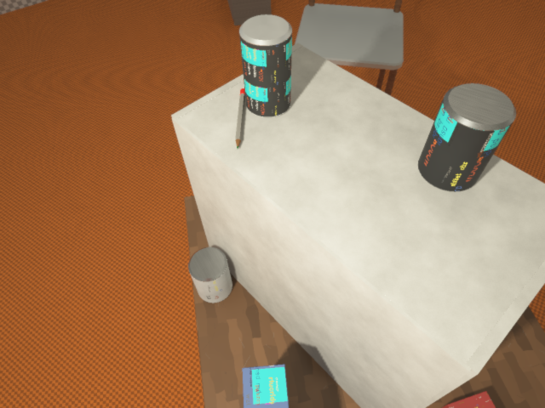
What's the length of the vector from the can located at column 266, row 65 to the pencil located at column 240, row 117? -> 3.6 inches
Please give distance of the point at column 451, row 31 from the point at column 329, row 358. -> 97.4 inches
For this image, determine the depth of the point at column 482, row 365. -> 14.8 inches
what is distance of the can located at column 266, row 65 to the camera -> 20.0 inches
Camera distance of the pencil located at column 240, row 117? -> 22.5 inches
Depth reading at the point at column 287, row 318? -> 29.2 inches
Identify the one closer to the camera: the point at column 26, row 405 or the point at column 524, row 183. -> the point at column 524, row 183
